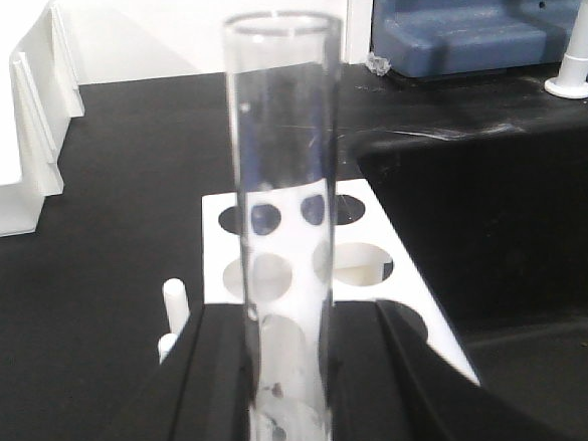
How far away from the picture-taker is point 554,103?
19.00 inches

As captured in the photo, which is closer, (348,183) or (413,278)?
(413,278)

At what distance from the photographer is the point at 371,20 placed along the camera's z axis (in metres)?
0.56

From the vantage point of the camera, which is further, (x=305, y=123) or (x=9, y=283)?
(x=9, y=283)

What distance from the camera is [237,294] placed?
0.18 meters

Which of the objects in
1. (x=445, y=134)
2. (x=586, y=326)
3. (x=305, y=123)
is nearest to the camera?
(x=305, y=123)

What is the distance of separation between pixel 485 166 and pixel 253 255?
0.41 m

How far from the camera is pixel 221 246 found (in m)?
0.18

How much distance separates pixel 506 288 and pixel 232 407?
543 millimetres

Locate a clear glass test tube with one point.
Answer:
[281, 182]

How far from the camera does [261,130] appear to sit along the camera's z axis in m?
0.08

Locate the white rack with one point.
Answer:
(370, 271)

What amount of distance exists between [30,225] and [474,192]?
376 millimetres

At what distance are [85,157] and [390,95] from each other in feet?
0.98

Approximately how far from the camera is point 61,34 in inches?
17.38

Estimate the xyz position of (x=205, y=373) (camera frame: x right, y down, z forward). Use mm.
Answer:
(-15, 27, 87)

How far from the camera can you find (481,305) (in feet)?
1.87

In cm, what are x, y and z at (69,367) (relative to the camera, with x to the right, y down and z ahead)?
(-11.4, 7.4, 25.5)

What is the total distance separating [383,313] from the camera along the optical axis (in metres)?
0.10
